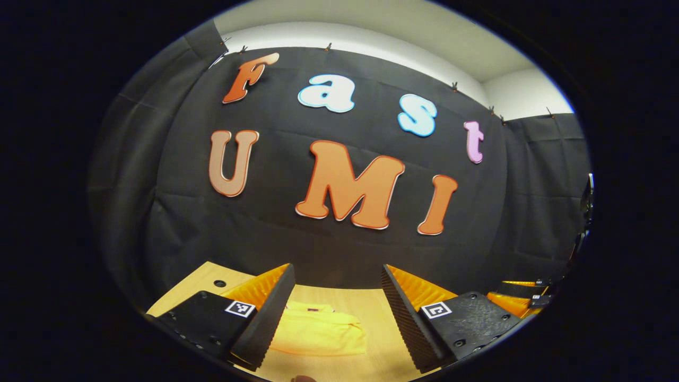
Next: the spot at (226, 285) or the spot at (406, 254), which is closer to the camera?
Answer: spot at (226, 285)
Is the spot at (276, 212) nearer than 60 inches to the camera or not?
Answer: yes
What distance is the spot at (357, 196) from the camera at (inches)?
Answer: 25.2
Where along the depth axis is the spot at (468, 113), counting from the camera (inches)?
Answer: 25.9
How far is the spot at (468, 113) away from the spot at (357, 196) (inches)?
Answer: 34.2
Compute the depth of the spot at (359, 155) in camera coordinates. (Unit: inches)
Answer: 24.7
Tell me the distance between the spot at (226, 285) and the spot at (464, 172). (Unit: inches)
Answer: 49.7
What's the camera's distance to the spot at (464, 172) (inches)?
Answer: 26.9
